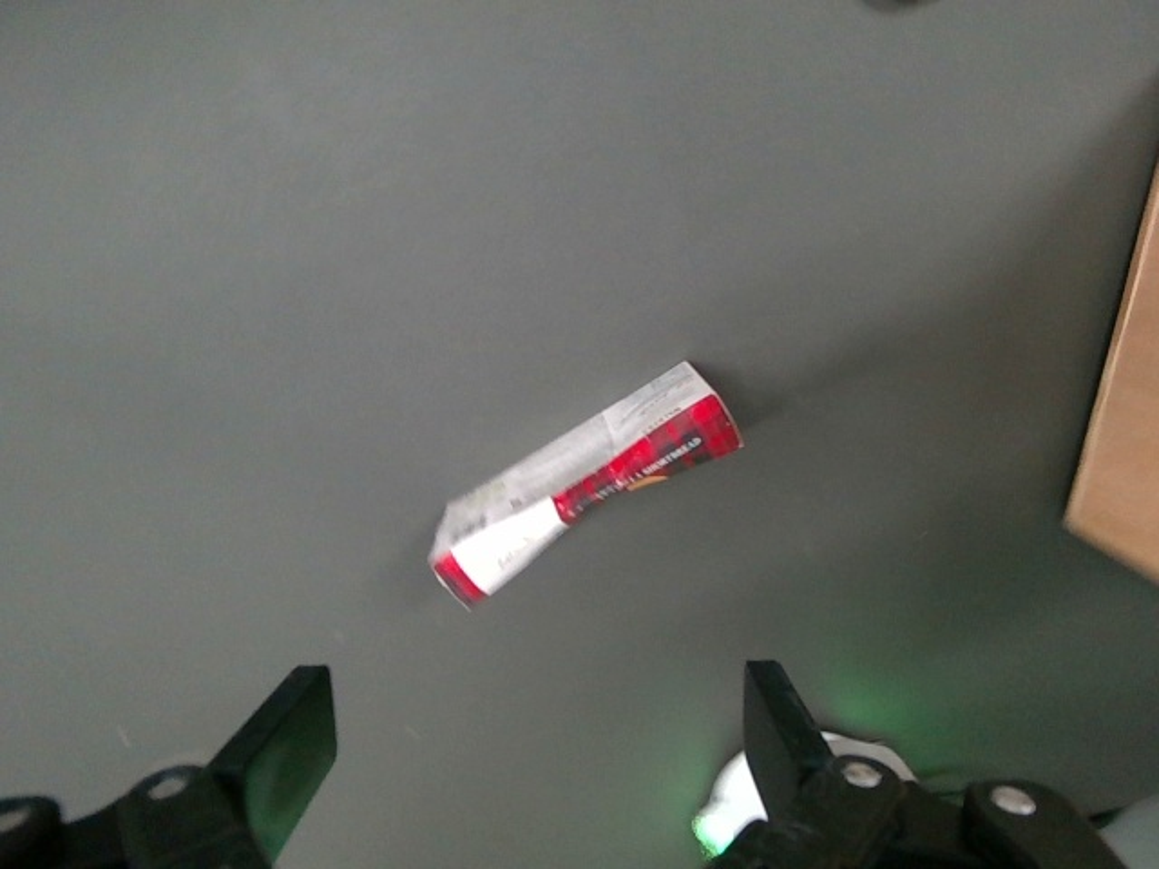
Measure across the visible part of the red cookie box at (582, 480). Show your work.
True size ≈ 20.9 cm
Edges: (432, 569), (719, 400)
Apparent size = √((719 - 432)² + (569 - 400)²) = 333 px
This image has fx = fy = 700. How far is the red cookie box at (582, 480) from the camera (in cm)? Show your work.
Depth = focal length · true size / apparent size = 700 · 20.9 / 333 = 43.9 cm
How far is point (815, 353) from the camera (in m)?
0.522
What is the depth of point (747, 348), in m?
0.518
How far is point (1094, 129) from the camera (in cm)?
48.5
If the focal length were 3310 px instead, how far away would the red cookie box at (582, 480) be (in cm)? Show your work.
Depth = focal length · true size / apparent size = 3310 · 20.9 / 333 = 207.7 cm
